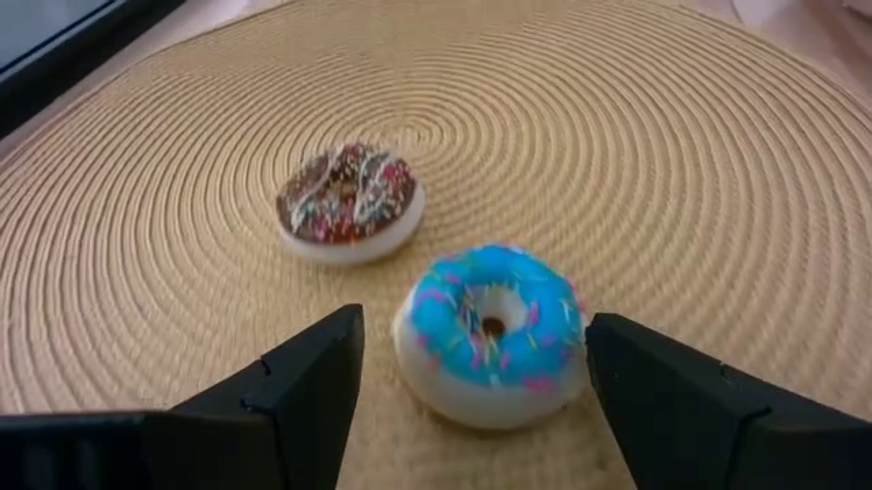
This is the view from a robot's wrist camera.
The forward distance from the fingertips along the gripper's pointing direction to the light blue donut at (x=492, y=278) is 1.1 cm.
